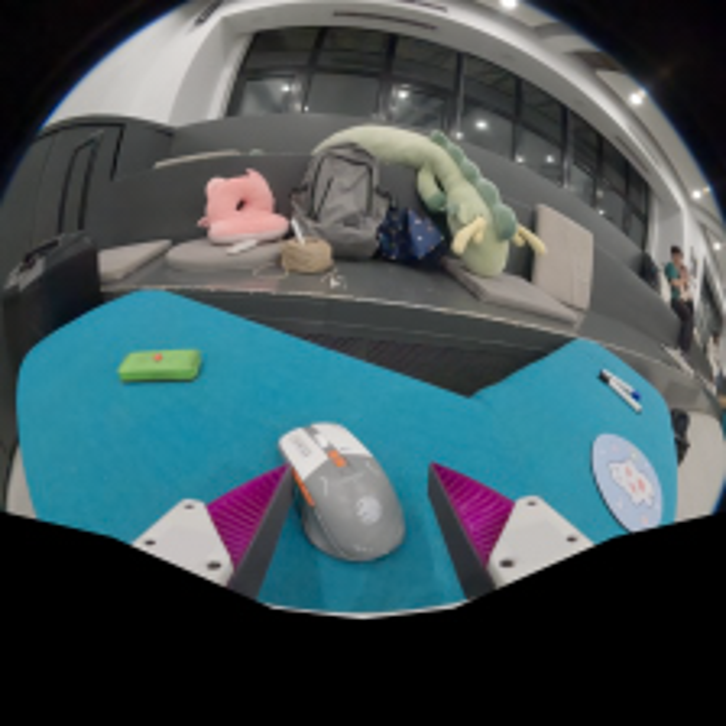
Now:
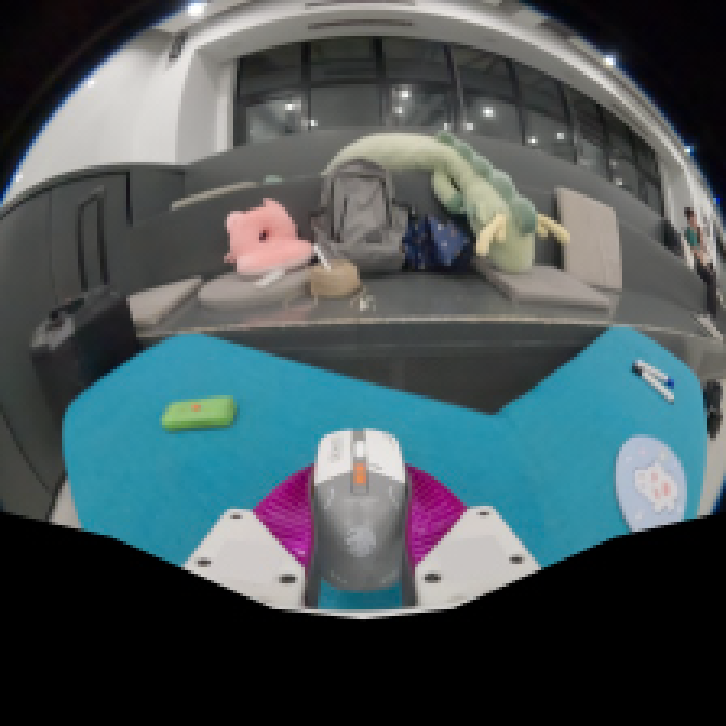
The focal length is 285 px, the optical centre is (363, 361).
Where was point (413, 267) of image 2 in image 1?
[384, 256]
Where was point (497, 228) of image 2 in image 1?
[476, 230]
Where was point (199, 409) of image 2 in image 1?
[161, 360]
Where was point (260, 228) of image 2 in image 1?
[239, 197]
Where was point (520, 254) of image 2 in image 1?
[493, 258]
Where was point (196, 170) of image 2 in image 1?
[184, 133]
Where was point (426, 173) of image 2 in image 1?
[413, 168]
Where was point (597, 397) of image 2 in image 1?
[567, 394]
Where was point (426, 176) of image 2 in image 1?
[412, 171]
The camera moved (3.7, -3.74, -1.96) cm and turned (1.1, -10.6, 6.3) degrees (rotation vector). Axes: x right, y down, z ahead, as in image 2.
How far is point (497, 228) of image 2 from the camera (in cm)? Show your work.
In image 1: (476, 230)
Lens distortion: too large to triangulate
Depth ≈ 72.2 cm
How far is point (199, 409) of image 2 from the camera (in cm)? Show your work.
In image 1: (161, 360)
Lens distortion: too large to triangulate
Depth ≈ 33.0 cm
